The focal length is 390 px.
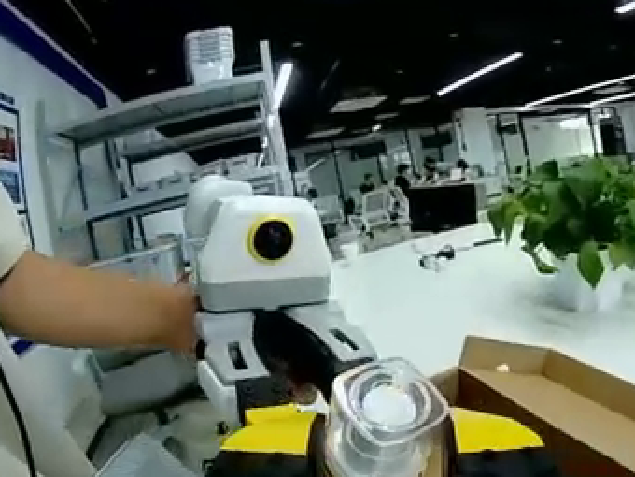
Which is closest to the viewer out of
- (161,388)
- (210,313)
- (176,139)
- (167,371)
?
(210,313)

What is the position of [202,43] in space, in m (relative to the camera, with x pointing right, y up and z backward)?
(-0.754, 1.192, -2.178)

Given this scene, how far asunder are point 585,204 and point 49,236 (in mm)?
2495

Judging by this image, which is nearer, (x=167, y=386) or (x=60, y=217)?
(x=167, y=386)

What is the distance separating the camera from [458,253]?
1.328 m

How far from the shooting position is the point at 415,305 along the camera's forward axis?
3.032ft

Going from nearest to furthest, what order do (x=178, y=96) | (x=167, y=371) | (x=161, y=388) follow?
1. (x=161, y=388)
2. (x=167, y=371)
3. (x=178, y=96)

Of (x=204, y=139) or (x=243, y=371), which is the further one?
(x=204, y=139)

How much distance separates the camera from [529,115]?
5007 mm

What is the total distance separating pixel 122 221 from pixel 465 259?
3.152 m

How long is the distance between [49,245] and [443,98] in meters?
5.314

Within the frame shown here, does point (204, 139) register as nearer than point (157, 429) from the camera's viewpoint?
No

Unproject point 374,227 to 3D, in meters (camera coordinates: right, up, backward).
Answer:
(0.832, 0.166, -5.742)

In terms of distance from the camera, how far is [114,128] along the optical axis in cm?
244.3

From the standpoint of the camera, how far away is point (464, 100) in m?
5.304

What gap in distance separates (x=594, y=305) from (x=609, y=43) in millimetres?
5701

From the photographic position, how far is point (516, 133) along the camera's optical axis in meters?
5.090

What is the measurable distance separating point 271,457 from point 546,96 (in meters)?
6.139

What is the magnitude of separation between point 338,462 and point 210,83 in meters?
2.391

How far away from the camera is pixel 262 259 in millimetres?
209

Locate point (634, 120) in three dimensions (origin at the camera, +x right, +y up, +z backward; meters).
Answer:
(4.616, 1.809, -4.270)

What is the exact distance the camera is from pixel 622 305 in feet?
1.881

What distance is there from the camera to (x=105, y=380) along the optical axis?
1669 millimetres
